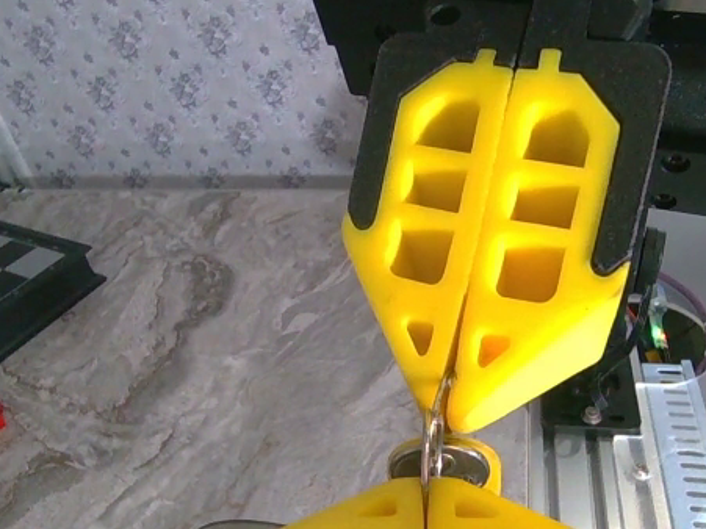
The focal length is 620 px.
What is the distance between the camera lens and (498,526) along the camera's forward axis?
7.2 cm

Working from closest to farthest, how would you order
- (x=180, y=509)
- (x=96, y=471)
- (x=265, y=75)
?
(x=180, y=509) → (x=96, y=471) → (x=265, y=75)

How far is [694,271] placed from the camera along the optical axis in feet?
1.78

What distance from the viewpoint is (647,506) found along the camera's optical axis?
37.3 centimetres

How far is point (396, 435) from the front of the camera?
1.471ft

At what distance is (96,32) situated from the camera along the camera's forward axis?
787 millimetres

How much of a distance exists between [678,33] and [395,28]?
6.0 cm

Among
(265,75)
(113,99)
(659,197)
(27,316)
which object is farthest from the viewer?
(113,99)

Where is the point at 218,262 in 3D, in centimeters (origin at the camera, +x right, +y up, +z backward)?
(-13.9, 0.2, -66.2)

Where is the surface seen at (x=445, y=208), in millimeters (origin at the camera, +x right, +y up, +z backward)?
(17, 10, -114)

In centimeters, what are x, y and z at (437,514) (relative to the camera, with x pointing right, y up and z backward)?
(1.1, -3.2, -7.6)

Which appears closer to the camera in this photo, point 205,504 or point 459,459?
point 459,459

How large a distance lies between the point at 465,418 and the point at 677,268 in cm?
53.3

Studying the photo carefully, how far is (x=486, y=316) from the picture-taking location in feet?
0.33

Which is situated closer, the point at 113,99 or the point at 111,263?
the point at 111,263

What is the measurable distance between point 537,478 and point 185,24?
0.64 meters

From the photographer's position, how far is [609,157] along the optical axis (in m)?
0.10

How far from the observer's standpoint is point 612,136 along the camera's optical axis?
0.10 m

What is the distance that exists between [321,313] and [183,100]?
401mm

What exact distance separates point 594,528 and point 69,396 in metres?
0.42

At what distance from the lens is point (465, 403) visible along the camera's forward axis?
0.10m

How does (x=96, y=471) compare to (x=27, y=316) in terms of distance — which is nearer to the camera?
(x=96, y=471)

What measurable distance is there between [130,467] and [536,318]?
43.5 centimetres
